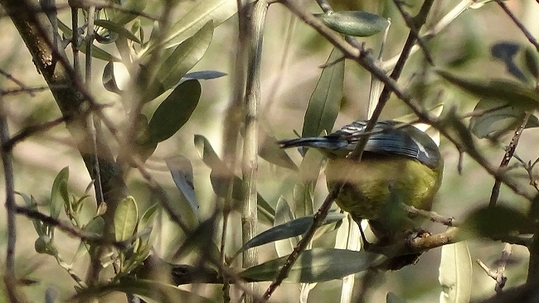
From end to end, how long is the green leaf seen at (315, 265)?
A: 3 cm
B: 5 cm
C: 2 cm
D: 4 cm

B: 5 cm

will need to grip the bird seen at (381, 176), how wide is it
A: 16 cm
B: 9 cm
C: 3 cm
D: 6 cm

D: 6 cm

Which one is less deep in the scene, the bird seen at (381, 176) or the green leaf seen at (315, 265)?
A: the green leaf
B: the bird

A: the green leaf

